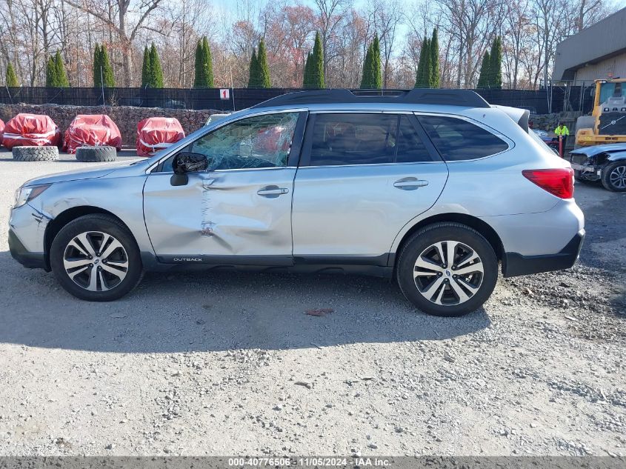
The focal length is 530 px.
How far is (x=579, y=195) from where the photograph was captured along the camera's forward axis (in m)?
12.1

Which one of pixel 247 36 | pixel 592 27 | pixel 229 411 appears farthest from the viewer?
pixel 247 36

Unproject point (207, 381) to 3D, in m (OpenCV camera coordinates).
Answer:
(-0.69, 0.96, 3.44)

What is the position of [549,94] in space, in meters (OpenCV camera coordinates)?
(13.35, -7.91, 29.73)

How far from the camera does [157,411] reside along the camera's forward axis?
3096 millimetres

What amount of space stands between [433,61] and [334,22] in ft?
71.2

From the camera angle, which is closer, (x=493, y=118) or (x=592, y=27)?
(x=493, y=118)

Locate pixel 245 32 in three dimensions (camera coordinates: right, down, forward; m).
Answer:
(-6.91, -20.72, 53.94)

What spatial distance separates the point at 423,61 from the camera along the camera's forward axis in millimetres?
36281

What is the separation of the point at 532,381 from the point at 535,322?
1.11m

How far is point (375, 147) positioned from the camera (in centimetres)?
455

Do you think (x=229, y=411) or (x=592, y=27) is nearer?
(x=229, y=411)

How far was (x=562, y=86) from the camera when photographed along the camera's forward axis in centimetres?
3244

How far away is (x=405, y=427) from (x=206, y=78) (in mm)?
34774

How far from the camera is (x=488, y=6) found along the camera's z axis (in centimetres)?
4984

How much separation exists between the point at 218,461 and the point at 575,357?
267cm

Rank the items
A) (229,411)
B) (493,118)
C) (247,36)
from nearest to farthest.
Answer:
(229,411)
(493,118)
(247,36)

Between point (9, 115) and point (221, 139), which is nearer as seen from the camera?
point (221, 139)

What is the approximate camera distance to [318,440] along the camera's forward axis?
9.31 feet

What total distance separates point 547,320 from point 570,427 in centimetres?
169

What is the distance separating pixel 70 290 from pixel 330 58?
53122 millimetres

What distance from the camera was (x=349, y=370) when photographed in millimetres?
3611

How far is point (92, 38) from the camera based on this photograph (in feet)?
150
